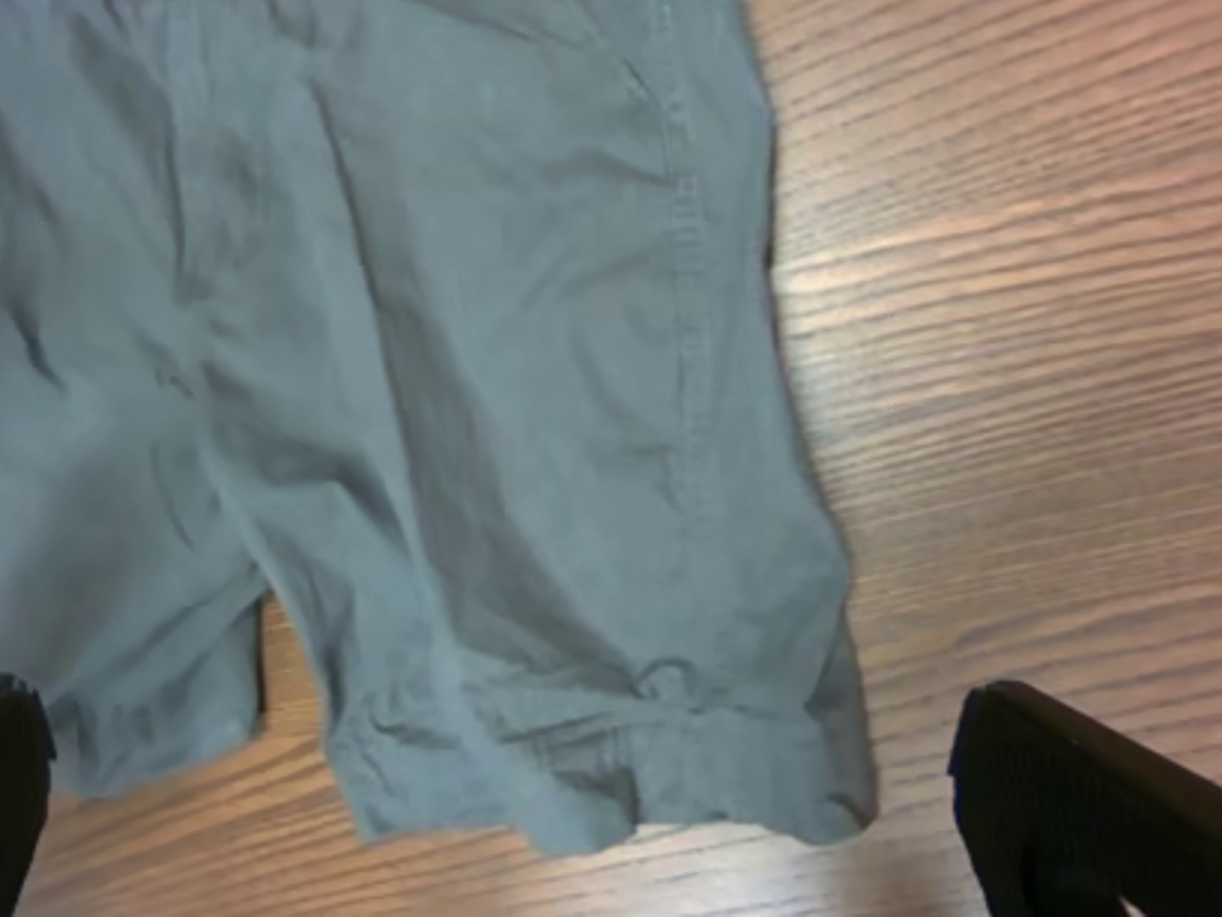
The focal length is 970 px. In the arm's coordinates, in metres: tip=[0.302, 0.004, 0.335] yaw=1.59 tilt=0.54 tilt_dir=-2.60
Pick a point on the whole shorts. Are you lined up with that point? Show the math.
Whole shorts: pixel (392, 291)
Spot straight below the gripper: (725, 480)
Error right in the image ≈ -0.161 m
Error up in the image ≈ 0.088 m
Image right, in the arm's axes = (cos(yaw), sin(yaw)) = (cos(1.59), sin(1.59)) = (-0.019, 1.000)
Image up, in the arm's axes = (-sin(yaw), cos(yaw)) = (-1.000, -0.019)
Move = error right × image right + error up × image up = -0.161 × (-0.019, 1.000) + 0.088 × (-1.000, -0.019) = (-0.085, -0.163) m
New position = tip + move = (0.302, 0.004) + (-0.085, -0.163) = (0.217, -0.159) m
Length of the move = √((-0.085)² + (-0.163)²) = 0.184 m
Lined up (within 0.02 m)? 0.184 ≥ 0.02, so no
